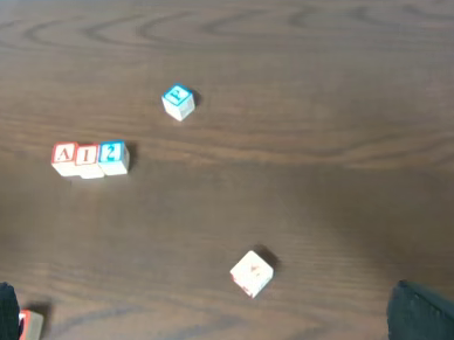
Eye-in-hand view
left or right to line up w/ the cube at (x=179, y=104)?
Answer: left
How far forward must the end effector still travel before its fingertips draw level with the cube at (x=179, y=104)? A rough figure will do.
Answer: ~16 inches
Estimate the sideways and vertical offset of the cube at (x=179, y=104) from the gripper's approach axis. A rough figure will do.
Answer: left by 1 inch, down by 2 inches
